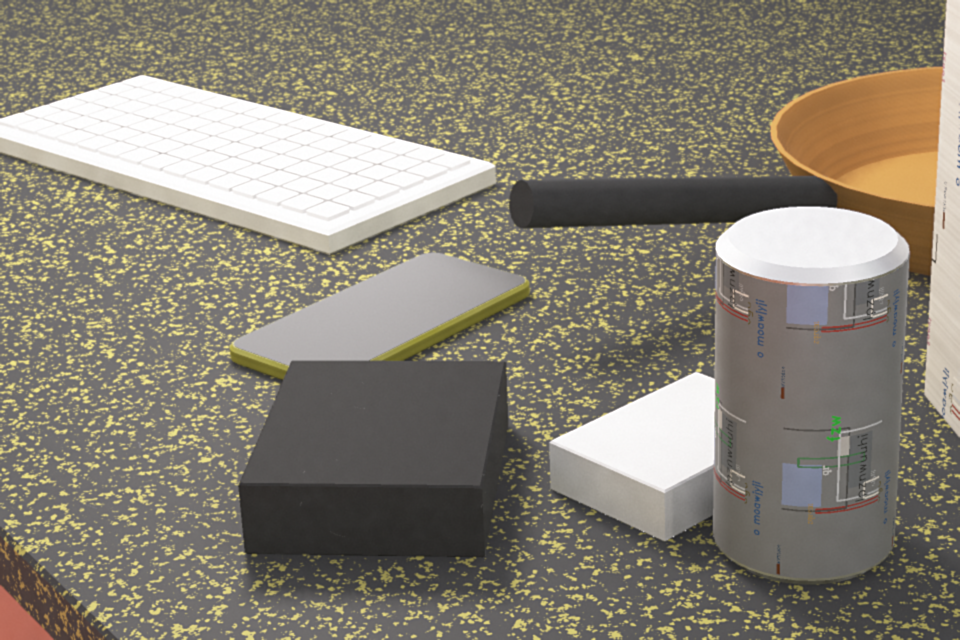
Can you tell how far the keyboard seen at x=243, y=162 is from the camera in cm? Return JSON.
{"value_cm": 111.0}
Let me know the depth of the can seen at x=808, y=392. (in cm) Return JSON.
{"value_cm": 67.6}
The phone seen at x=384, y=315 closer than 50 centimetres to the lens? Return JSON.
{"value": false}
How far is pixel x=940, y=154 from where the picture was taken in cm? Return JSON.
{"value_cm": 80.0}
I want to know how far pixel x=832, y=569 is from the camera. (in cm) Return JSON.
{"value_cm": 70.4}
